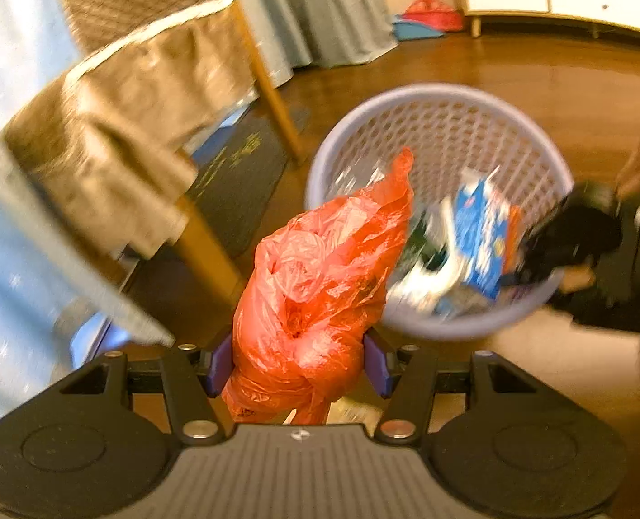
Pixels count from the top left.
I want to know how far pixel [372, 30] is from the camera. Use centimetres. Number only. 108.3
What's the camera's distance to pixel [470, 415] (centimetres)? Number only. 6.3
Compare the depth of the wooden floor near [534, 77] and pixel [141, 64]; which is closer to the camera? pixel [141, 64]
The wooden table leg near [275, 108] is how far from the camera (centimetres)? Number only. 62.4
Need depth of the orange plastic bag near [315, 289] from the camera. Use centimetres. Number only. 13.2
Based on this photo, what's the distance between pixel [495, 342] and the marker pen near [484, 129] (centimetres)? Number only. can't see any marker pen
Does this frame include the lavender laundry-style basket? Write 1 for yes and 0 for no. 1
